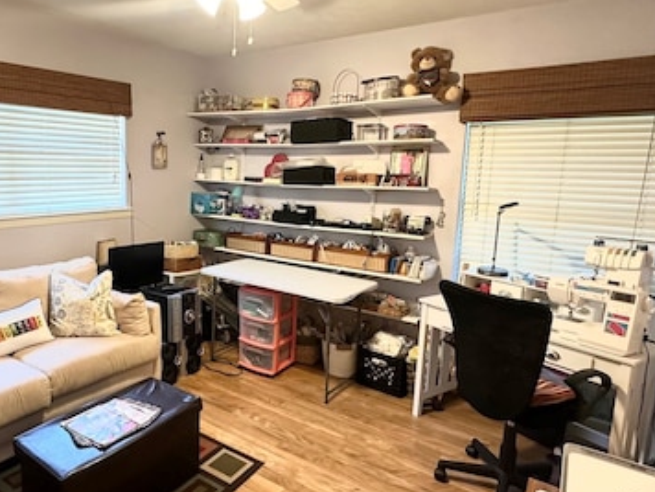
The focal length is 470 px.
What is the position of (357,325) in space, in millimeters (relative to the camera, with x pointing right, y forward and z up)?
(166, 3503, -558)

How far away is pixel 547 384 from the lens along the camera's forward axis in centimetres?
260

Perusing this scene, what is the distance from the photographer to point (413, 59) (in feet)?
10.8

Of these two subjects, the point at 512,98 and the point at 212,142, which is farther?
the point at 212,142

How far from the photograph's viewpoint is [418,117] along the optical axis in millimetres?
3492

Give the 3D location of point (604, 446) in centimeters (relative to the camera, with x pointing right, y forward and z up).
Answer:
(145, 301, -109)

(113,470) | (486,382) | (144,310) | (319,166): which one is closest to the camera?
(113,470)

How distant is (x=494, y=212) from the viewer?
11.0 ft

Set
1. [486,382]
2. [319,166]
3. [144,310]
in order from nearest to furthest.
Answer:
1. [486,382]
2. [144,310]
3. [319,166]

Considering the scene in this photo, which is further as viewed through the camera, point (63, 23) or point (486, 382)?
point (63, 23)

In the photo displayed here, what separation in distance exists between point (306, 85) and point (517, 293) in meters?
2.11

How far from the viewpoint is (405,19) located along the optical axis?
322cm

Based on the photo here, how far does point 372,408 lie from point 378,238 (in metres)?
1.22

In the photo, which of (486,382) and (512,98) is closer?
(486,382)

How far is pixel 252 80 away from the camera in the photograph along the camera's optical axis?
403cm

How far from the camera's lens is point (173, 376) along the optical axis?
10.4 ft

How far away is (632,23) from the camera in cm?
287

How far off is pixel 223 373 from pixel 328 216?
1.47 m

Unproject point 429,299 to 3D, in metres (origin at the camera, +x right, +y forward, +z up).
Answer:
(0.56, 3.05, -0.32)

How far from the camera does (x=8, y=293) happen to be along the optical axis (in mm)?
2447

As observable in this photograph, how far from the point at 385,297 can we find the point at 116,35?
109 inches

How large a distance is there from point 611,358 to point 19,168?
3.42 meters

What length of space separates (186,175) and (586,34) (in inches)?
116
